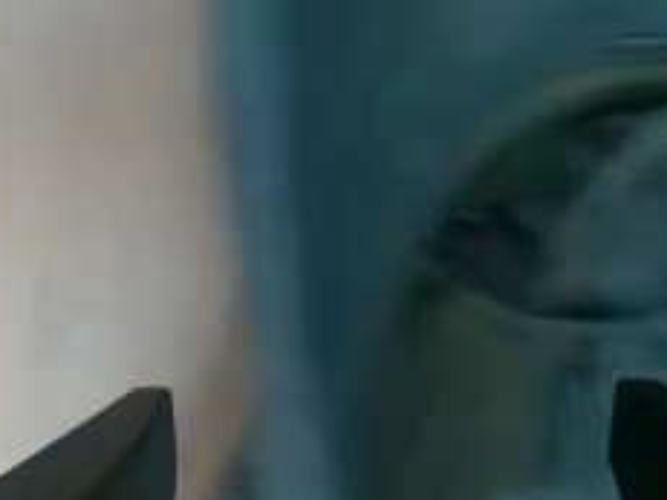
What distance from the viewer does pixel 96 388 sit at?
0.582 ft

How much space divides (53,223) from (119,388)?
1.40 inches

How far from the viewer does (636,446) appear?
101mm

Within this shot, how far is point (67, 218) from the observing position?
0.164m

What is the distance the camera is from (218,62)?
0.160 m

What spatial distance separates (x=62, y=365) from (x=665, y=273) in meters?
0.120

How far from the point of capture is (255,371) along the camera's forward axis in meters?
0.182

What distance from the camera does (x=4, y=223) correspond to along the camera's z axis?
0.531 feet

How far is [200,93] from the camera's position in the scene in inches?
6.35

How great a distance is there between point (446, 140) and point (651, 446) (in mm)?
88

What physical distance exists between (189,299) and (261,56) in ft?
0.154

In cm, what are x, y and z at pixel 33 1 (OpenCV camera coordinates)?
(-4.9, -4.0, 15.0)

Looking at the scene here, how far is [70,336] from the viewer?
17.2cm

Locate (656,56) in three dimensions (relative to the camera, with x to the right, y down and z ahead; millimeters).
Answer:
(60, -36, 176)

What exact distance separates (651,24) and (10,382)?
0.136 m

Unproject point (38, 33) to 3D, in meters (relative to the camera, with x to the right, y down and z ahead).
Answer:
(-0.048, -0.036, 0.152)

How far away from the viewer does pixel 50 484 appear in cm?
7.9
